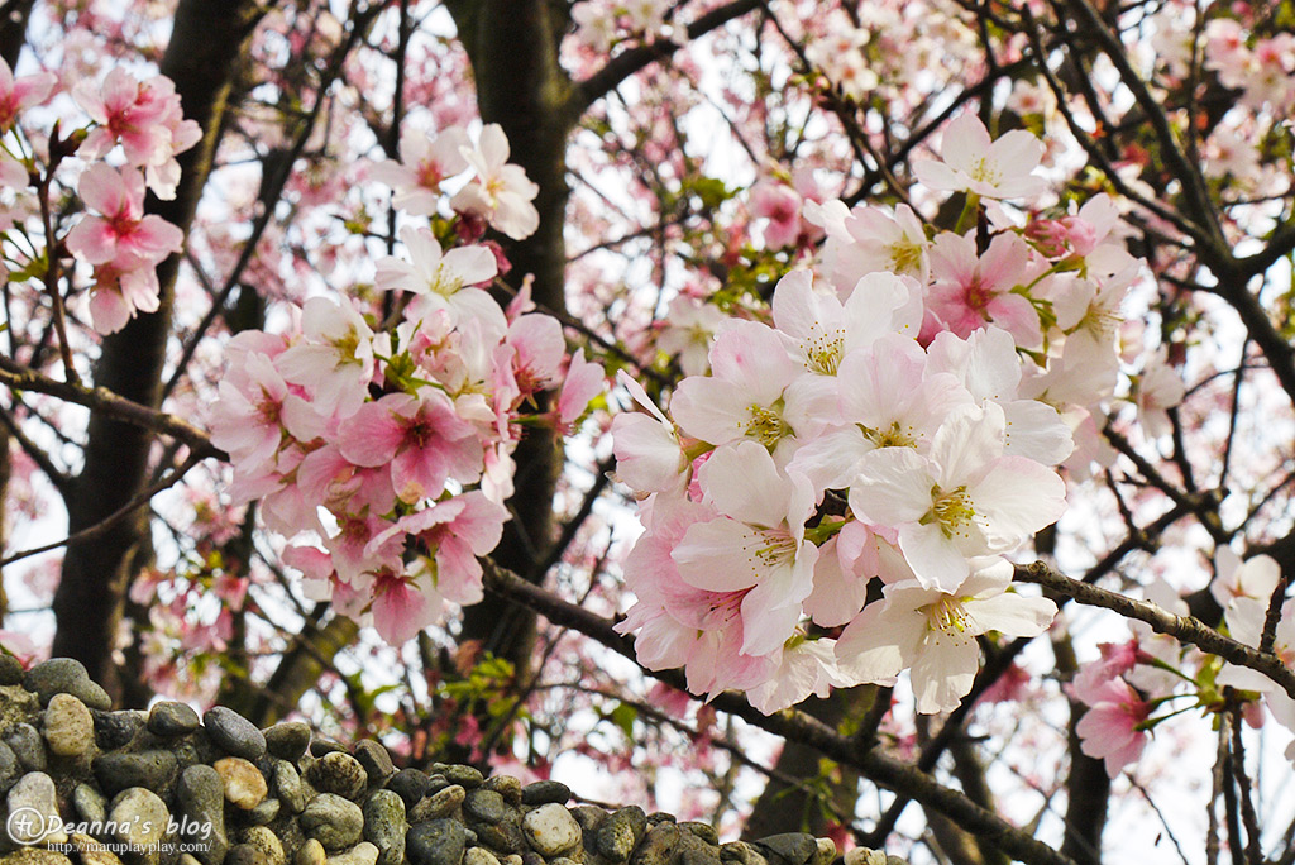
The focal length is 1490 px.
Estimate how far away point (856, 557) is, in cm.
23.4
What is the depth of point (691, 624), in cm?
25.1
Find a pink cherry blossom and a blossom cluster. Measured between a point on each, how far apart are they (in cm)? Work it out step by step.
Pink cherry blossom: at (937, 635), depth ~ 25.9 cm
Blossom cluster: at (877, 447), depth ~ 24.0 cm
Difference across the image ~ 3.6 cm
Depth difference = 25.9 - 24.0 = 1.9 cm
Distance = sqrt(difference across the image**2 + depth difference**2) = sqrt(3.6**2 + 1.9**2) = 4.1 cm
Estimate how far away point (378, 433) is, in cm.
32.6
